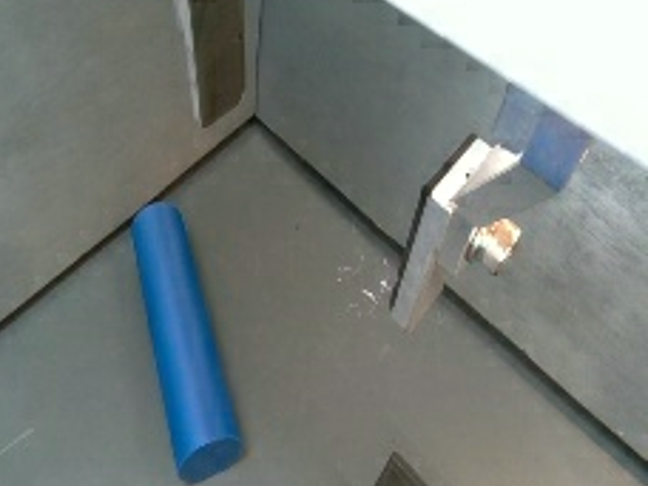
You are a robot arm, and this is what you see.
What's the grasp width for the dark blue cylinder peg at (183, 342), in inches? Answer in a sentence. The true width of the dark blue cylinder peg at (183, 342) is 1.4 in.
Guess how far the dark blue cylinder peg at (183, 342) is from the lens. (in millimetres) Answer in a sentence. Measured from the camera, the dark blue cylinder peg at (183, 342) is 279 mm away.
